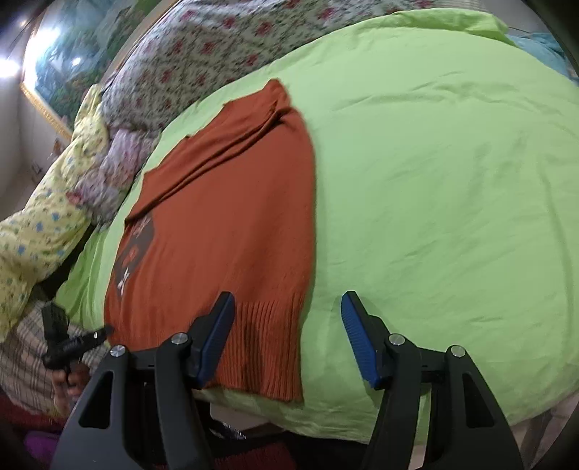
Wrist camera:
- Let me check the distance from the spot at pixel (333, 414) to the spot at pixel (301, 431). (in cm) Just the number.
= 4.0
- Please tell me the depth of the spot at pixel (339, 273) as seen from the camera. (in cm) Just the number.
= 15.2
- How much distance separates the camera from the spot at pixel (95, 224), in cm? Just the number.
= 60.5
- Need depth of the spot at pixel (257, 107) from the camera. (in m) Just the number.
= 0.390
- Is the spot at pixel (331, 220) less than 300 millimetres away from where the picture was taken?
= Yes.
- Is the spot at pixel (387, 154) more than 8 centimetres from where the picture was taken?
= Yes.
